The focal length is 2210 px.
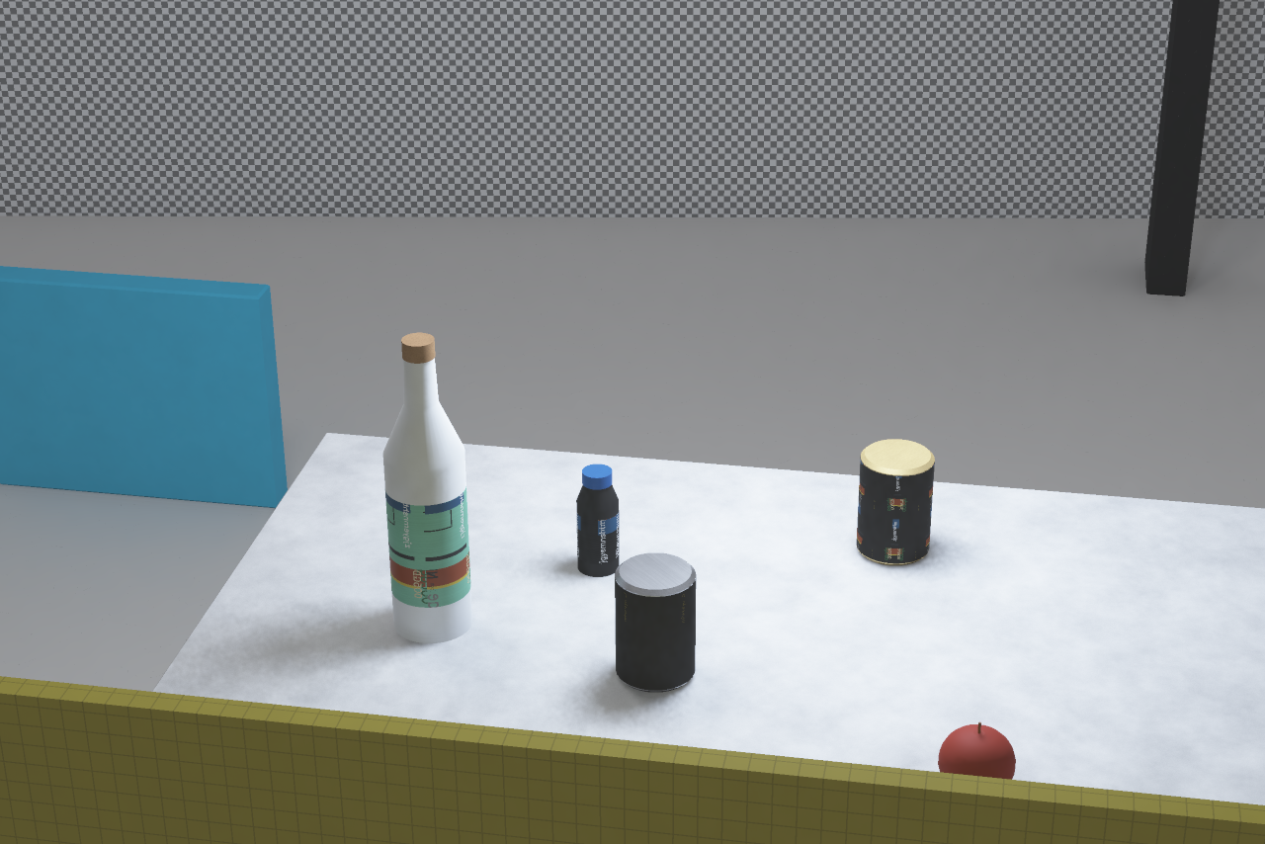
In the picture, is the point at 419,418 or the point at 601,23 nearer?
the point at 419,418

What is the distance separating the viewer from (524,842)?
1.489 metres

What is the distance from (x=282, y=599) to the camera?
2178 mm

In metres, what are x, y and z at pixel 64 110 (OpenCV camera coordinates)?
(-1.233, -0.677, 4.796)

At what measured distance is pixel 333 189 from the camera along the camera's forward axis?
486.6 centimetres

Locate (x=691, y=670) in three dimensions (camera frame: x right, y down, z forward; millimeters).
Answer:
(54, 229, 2036)

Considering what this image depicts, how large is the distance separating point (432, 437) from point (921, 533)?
522 millimetres

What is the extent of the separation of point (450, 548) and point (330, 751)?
23.31 inches

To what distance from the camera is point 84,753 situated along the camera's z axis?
60.01 inches

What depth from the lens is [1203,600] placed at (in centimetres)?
216.7

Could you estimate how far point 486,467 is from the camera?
242.2 centimetres

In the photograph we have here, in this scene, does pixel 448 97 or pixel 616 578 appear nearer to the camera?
pixel 616 578

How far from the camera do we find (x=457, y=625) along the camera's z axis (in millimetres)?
2107

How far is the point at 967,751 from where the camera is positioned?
1.851 m

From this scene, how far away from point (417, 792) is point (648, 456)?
94.29 inches

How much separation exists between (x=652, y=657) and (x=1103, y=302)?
2654 millimetres

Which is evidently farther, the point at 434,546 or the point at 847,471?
the point at 847,471

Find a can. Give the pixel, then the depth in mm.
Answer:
[655, 622], 1989 mm
